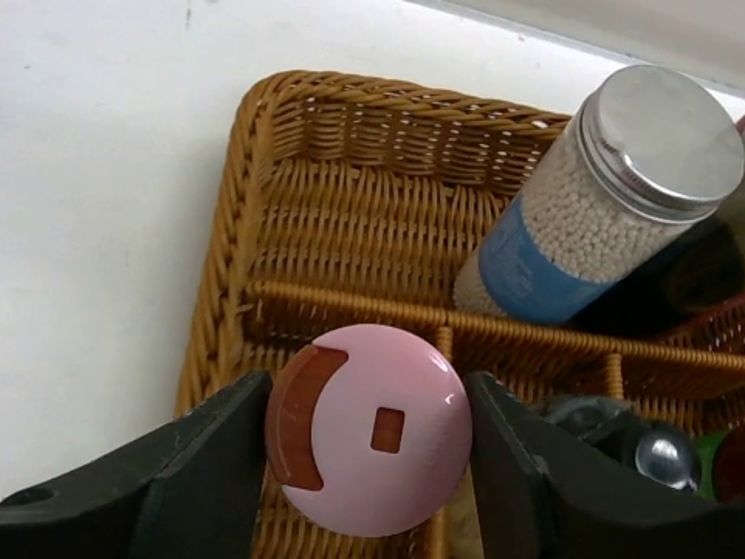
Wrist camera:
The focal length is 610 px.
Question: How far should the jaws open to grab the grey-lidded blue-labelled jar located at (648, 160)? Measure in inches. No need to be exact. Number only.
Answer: 2

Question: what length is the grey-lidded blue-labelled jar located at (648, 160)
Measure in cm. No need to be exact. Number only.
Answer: 12

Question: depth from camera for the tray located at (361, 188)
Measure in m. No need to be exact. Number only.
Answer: 0.34

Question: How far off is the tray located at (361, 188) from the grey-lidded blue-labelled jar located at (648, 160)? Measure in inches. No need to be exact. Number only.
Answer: 7

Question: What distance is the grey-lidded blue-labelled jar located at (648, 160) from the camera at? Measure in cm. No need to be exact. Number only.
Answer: 20

